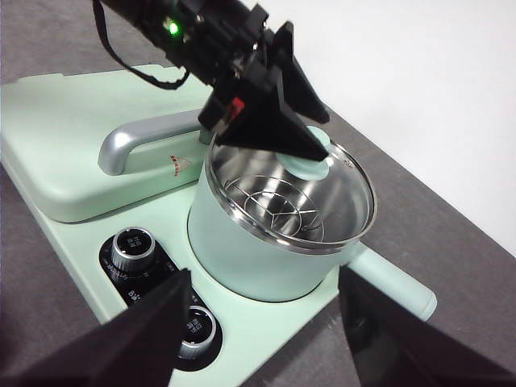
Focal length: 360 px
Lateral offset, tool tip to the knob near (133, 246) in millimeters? Approximately 107 mm left.
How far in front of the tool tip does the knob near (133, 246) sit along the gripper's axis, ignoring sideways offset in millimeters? About 155 mm, forward only.
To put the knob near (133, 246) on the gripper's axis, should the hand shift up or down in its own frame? You'd move down.
